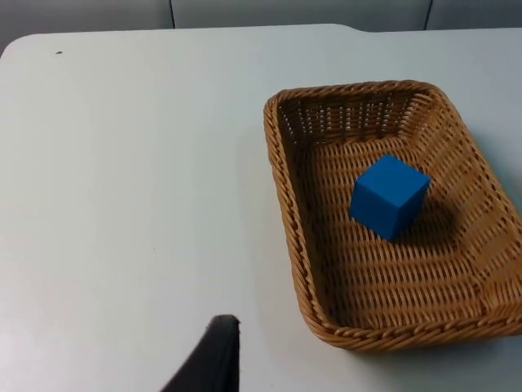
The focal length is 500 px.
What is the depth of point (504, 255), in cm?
42.7
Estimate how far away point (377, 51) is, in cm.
71.3
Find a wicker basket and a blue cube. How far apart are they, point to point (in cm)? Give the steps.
Wicker basket: at (441, 285), depth: about 44.5 cm
Blue cube: at (390, 191), depth: about 44.9 cm
Difference in the image plane: about 9.4 cm
Depth difference = 44.9 - 44.5 = 0.4 cm
Distance = sqrt(difference in the image plane^2 + depth difference^2) = sqrt(9.4^2 + 0.4^2) = 9.4 cm
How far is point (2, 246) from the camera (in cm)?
49.0
